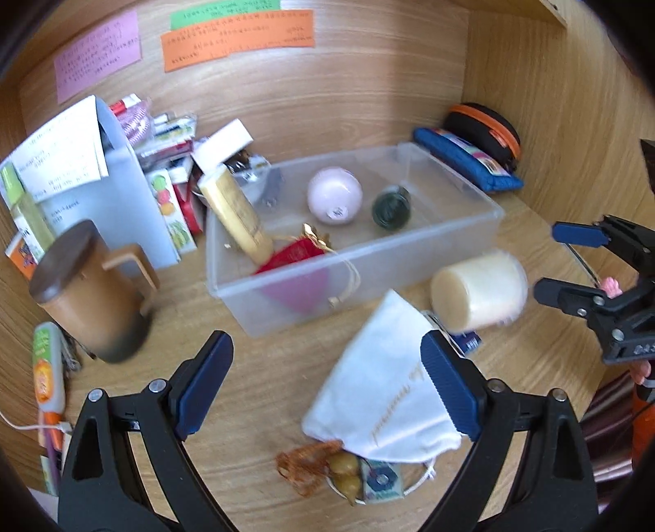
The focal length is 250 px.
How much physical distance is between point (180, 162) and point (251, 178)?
0.09 metres

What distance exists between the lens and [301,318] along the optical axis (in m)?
0.20

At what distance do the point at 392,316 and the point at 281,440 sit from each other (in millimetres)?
117

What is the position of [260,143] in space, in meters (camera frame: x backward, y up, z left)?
(-0.336, 0.182, 0.100)

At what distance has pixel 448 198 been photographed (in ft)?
0.86

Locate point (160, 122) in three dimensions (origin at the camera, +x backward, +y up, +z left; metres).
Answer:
(-0.211, 0.167, 0.196)

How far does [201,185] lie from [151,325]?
5.85 inches

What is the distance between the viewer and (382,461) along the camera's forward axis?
12.0 centimetres

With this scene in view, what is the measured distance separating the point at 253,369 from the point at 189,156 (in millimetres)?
242

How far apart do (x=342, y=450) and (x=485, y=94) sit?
56.5cm

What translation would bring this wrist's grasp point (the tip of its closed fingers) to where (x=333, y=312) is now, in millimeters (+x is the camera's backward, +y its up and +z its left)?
(-85, -6, -5)

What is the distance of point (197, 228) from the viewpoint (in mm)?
275

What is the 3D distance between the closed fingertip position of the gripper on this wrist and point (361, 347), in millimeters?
36

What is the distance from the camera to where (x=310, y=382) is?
0.573 feet

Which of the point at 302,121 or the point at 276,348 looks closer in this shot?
the point at 276,348

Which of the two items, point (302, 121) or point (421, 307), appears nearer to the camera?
point (421, 307)

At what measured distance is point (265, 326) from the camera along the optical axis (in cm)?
19.2

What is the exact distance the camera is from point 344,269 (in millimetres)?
171

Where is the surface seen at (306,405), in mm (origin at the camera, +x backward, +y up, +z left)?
(-162, -102, 16)

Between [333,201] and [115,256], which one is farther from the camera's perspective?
[333,201]

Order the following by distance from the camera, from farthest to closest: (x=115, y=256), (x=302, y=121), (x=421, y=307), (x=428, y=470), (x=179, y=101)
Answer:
(x=302, y=121) → (x=179, y=101) → (x=421, y=307) → (x=115, y=256) → (x=428, y=470)

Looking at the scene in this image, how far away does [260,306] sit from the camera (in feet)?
0.56

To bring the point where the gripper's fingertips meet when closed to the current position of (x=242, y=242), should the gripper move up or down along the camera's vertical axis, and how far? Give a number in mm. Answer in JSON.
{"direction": "up", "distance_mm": 55}

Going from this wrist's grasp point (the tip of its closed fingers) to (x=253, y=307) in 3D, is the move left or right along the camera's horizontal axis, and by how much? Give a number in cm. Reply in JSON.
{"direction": "left", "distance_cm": 5.2}

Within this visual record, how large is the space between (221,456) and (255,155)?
13.50 inches

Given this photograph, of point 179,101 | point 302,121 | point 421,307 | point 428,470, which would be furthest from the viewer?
point 302,121

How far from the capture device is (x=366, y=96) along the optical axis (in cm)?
34.2
